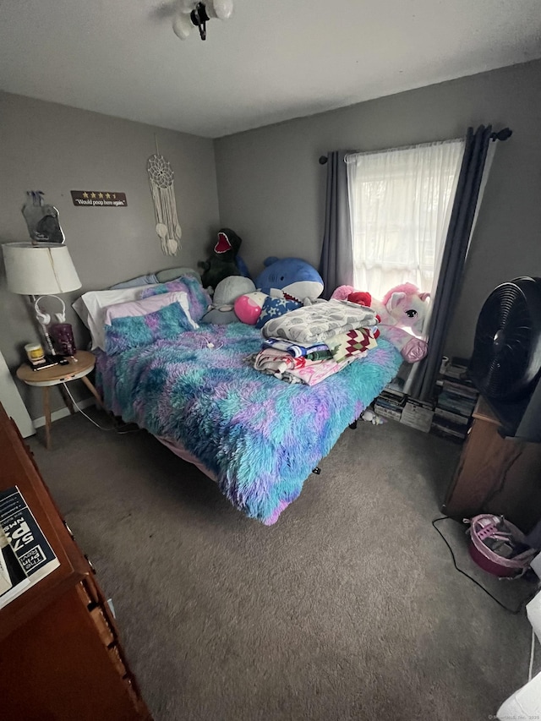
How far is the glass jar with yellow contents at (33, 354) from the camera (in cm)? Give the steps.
Edges: (31, 343), (39, 365)
True size ≈ 16.2 cm
Size in the image = √((39 - 31)² + (365 - 343)²) = 23 px
Focal length ≈ 300 px
Depth = focal length · true size / size in the image = 300 · 16.2 / 23 = 211.3 cm
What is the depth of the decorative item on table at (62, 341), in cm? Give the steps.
Edges: (58, 322), (66, 357)
True size ≈ 25.7 cm
Size in the image = √((66 - 58)² + (357 - 322)²) = 36 px
Depth = focal length · true size / size in the image = 300 · 25.7 / 36 = 214.2 cm
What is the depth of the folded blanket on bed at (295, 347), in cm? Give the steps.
Edges: (261, 345), (329, 352)
True size ≈ 38.1 cm
Size in the image = √((329 - 261)² + (352 - 345)²) = 68 px
Depth = focal length · true size / size in the image = 300 · 38.1 / 68 = 168.1 cm
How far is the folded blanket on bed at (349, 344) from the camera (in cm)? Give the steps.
Edges: (329, 349), (378, 330)
True size ≈ 32.3 cm
Size in the image = √((378 - 329)² + (349 - 330)²) = 53 px
Depth = focal length · true size / size in the image = 300 · 32.3 / 53 = 182.8 cm
